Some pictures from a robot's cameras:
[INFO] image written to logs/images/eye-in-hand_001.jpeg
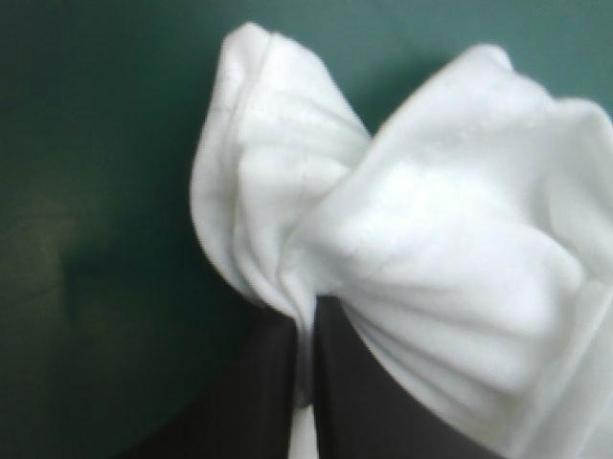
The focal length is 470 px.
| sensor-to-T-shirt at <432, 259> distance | 4 inches. |
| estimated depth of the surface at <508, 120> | 4 inches. |
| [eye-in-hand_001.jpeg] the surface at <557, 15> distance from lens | 4 inches. |
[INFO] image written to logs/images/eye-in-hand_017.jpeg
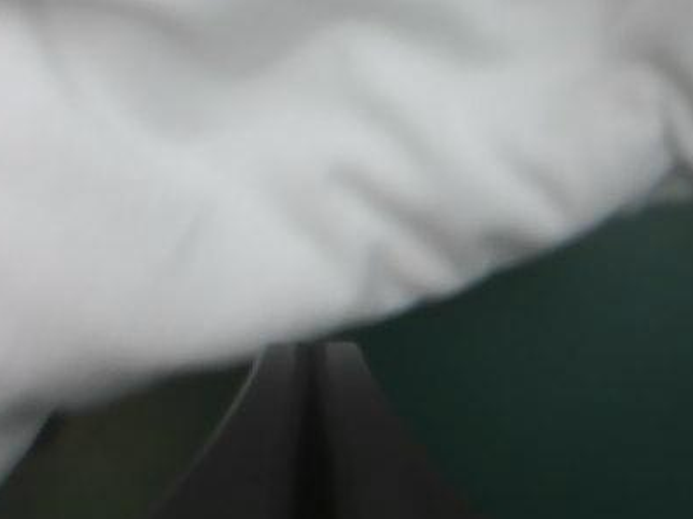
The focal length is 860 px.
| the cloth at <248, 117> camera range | 8 inches. |
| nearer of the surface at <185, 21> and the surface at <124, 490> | The surface at <185, 21>. |
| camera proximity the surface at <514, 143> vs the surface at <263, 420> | The surface at <263, 420>. |
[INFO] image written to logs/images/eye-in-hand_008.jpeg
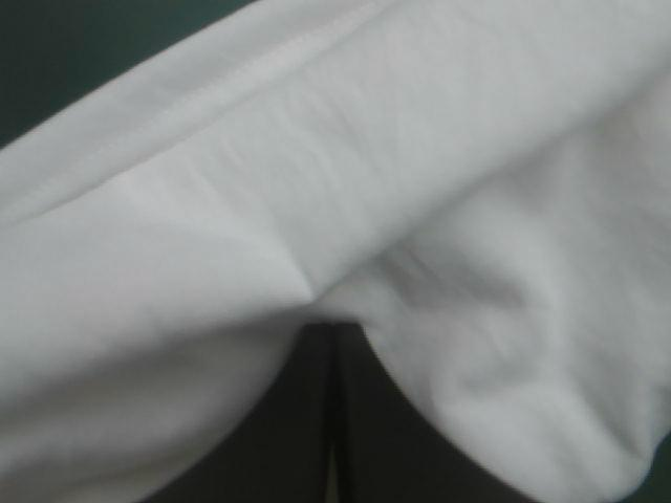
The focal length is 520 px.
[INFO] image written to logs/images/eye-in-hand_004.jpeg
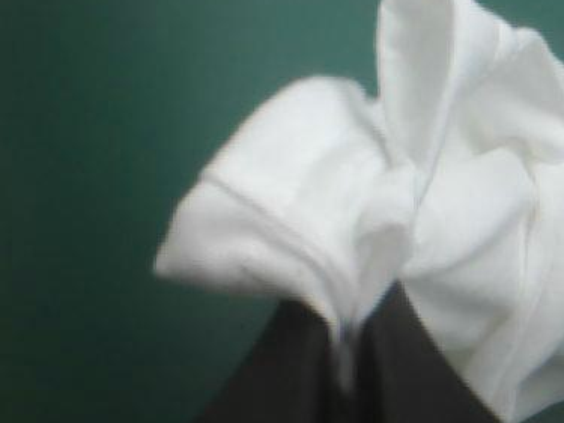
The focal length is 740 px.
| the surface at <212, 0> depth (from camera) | 19 inches. |
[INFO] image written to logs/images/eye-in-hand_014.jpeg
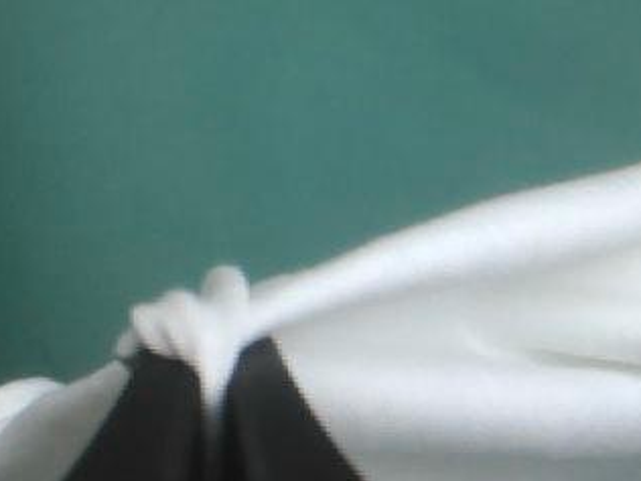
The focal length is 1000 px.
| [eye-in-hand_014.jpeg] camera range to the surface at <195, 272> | 18 inches. |
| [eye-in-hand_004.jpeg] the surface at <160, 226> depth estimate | 17 inches. |
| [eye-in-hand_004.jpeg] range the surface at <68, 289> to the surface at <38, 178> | 3 inches. |
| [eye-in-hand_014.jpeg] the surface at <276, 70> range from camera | 20 inches. |
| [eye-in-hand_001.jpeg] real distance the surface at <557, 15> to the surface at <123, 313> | 5 inches. |
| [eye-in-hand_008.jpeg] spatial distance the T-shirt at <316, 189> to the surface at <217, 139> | 1 inch. |
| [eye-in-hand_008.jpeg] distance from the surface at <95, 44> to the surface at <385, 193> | 3 inches. |
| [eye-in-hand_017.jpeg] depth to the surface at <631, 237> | 8 inches. |
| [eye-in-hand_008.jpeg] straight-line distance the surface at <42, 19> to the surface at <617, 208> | 5 inches. |
